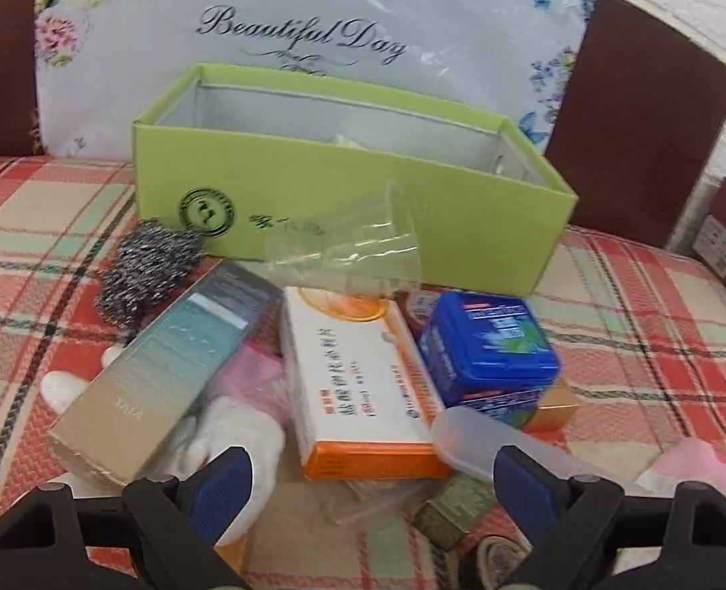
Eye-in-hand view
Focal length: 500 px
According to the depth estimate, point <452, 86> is 40.5 cm from the camera.
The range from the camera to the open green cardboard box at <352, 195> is 29.1 cm.
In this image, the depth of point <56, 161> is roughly 39.0 cm.
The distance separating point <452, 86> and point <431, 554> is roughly 36.8 cm.
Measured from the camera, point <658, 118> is 42.5 cm away.
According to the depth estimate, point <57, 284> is 26.5 cm from the camera.
